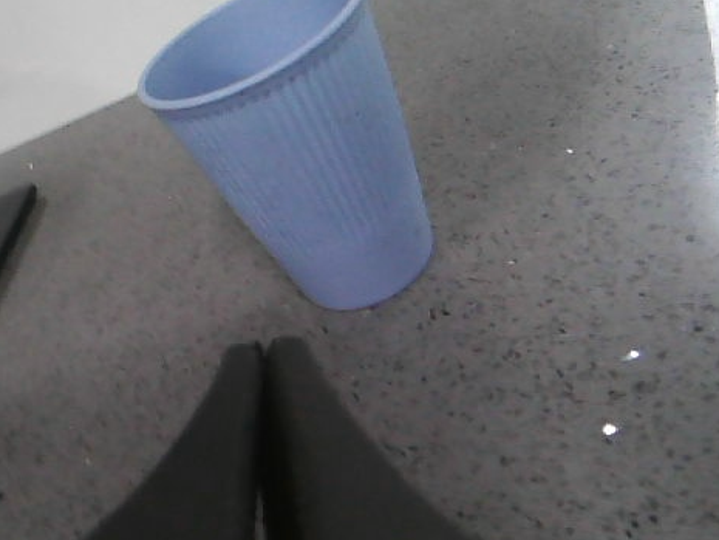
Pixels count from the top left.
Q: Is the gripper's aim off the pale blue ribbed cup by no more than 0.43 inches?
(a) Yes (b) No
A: (b)
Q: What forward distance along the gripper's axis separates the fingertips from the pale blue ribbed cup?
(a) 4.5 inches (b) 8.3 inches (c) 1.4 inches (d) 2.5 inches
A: (a)
